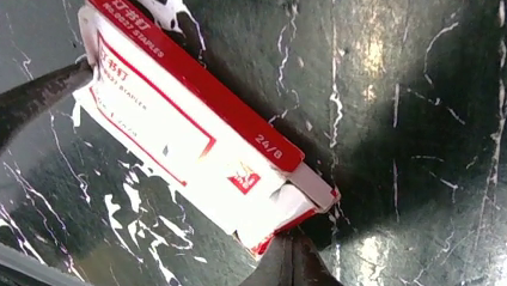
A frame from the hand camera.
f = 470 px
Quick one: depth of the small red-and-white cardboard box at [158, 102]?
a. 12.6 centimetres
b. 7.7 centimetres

a

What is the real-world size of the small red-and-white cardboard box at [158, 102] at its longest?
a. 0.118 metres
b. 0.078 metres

b

